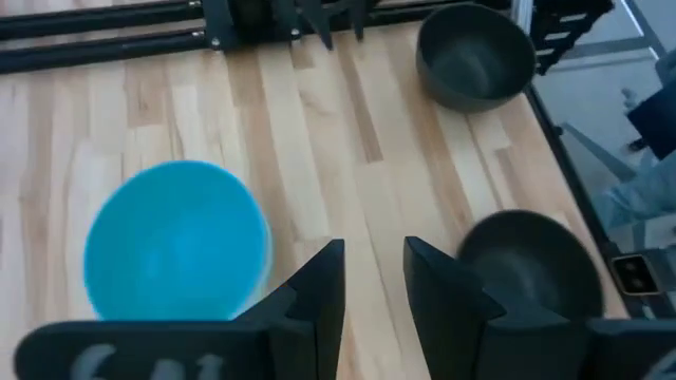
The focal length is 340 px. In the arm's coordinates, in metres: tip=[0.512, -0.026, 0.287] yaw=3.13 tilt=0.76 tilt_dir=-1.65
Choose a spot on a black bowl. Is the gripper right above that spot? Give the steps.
Black bowl: at (524, 253)
Going straight down, the gripper lands at: (336, 314)
Error right in the picture ≈ 0.213 m
Error up in the picture ≈ 0.064 m
Picture right, in the arm's axes = (cos(yaw), sin(yaw)) = (cos(3.13), sin(3.13)) = (-1.000, 0.012)
Picture up, in the arm's axes = (-sin(yaw), cos(yaw)) = (-0.012, -1.000)
Move = error right × picture right + error up × picture up = 0.213 × (-1.000, 0.012) + 0.064 × (-0.012, -1.000) = (-0.214, -0.061) m
New position = tip + move = (0.512, -0.026) + (-0.214, -0.061) = (0.298, -0.087) m
Distance to move = √((-0.214)² + (-0.061)²) = 0.223 m
Lined up (within 0.02 m)? 0.223 ≥ 0.02, so no
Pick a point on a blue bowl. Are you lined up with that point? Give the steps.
Blue bowl: at (180, 248)
Going straight down, the gripper lands at: (336, 314)
Error right in the picture ≈ -0.159 m
Error up in the picture ≈ 0.059 m
Picture right, in the arm's axes = (cos(yaw), sin(yaw)) = (cos(3.13), sin(3.13)) = (-1.000, 0.012)
Picture up, in the arm's axes = (-sin(yaw), cos(yaw)) = (-0.012, -1.000)
Move = error right × picture right + error up × picture up = -0.159 × (-1.000, 0.012) + 0.059 × (-0.012, -1.000) = (0.158, -0.061) m
New position = tip + move = (0.512, -0.026) + (0.158, -0.061) = (0.670, -0.087) m
Distance to move = √(0.158² + (-0.061)²) = 0.169 m
Lined up (within 0.02 m)? 0.169 ≥ 0.02, so no
